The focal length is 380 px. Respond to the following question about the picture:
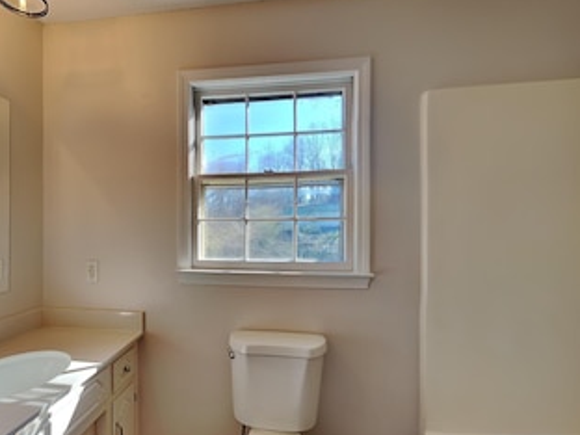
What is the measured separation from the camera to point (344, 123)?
77.1 inches

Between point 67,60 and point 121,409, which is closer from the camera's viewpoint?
point 121,409

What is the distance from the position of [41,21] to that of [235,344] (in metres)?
1.88

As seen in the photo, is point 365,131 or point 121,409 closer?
point 121,409

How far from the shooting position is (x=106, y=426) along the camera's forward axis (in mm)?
1396

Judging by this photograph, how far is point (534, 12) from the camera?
1930 mm

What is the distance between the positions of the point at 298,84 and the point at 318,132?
10.1 inches

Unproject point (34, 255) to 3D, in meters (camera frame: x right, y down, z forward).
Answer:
(-1.31, 0.20, 1.75)

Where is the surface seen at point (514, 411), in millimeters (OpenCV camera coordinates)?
(917, 837, 1691)

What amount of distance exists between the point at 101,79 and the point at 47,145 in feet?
1.45

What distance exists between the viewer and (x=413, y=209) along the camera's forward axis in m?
1.86

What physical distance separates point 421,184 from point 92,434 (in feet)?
5.74

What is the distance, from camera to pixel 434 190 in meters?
1.80

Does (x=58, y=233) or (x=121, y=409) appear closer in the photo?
(x=121, y=409)

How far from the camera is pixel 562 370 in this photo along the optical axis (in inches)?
67.6

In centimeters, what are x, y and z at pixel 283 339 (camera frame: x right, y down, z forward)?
(-5, 56, 168)

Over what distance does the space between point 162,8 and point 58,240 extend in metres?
1.27

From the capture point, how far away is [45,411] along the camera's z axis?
3.14ft

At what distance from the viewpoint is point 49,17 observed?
1883 millimetres

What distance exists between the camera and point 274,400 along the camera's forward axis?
1.58 m

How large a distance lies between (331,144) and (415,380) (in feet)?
3.87
